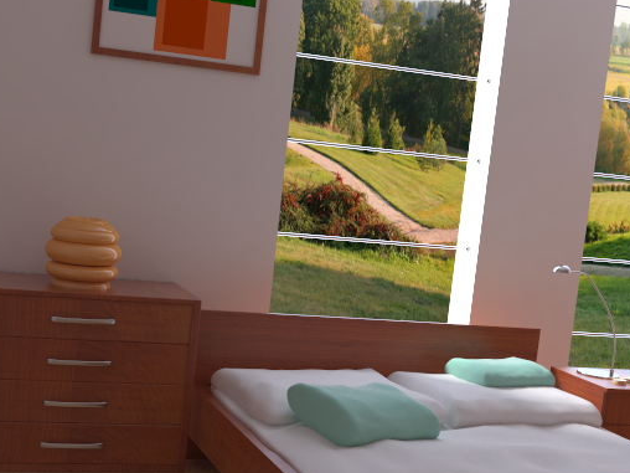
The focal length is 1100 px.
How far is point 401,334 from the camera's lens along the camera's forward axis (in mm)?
4267

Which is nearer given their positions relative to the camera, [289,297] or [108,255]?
[108,255]

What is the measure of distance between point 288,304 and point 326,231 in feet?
1.63

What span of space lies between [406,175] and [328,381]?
10.1ft

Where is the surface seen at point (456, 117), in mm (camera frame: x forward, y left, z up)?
(6747, -863, 724)

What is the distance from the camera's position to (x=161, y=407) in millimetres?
3802

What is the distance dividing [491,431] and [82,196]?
66.5 inches

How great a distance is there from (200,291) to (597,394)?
1.54 m

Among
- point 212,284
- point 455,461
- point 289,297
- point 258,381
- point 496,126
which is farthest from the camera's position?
point 289,297

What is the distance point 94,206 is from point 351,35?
291 centimetres

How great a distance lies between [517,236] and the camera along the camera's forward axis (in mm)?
4688

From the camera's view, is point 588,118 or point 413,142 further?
point 413,142

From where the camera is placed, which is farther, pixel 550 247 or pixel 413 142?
pixel 413 142

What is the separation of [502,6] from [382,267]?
8.05 feet

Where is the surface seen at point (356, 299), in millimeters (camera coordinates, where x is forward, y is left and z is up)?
(6718, -253, -387)

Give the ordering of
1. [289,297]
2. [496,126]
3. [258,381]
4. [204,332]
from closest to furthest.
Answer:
1. [258,381]
2. [204,332]
3. [496,126]
4. [289,297]

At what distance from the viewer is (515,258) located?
470cm

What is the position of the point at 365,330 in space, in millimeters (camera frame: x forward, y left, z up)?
(4210, -192, -361)

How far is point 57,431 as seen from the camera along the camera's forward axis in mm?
3683

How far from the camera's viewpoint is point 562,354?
15.8 feet

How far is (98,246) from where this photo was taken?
3743mm

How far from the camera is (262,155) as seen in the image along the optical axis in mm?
4257

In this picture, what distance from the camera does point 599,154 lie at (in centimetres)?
686
